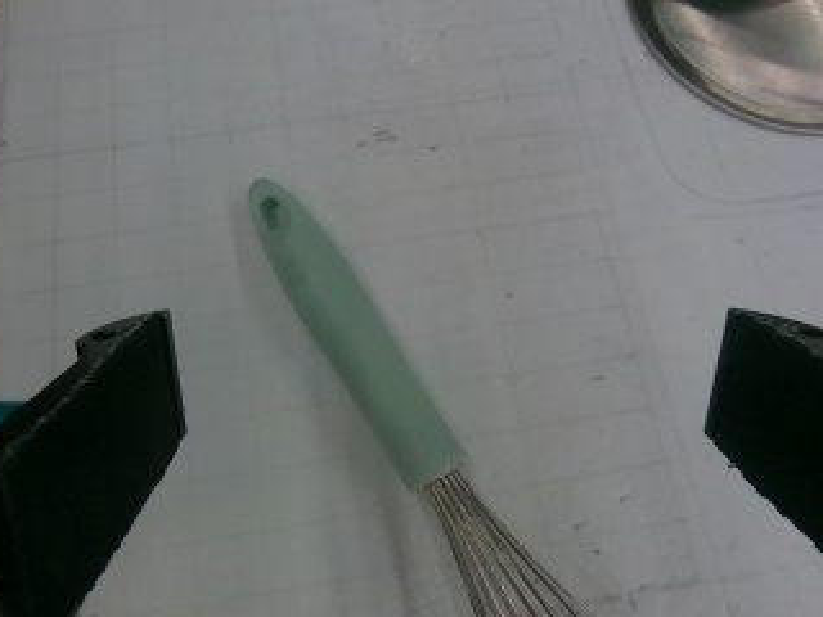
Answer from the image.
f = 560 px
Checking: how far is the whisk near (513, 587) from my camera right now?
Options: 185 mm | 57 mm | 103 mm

185 mm

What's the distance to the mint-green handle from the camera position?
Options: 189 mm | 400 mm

189 mm

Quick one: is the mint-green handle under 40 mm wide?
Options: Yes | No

Yes

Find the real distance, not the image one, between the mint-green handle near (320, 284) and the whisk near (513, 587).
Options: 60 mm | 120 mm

120 mm

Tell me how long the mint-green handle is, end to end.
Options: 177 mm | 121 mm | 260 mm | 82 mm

121 mm

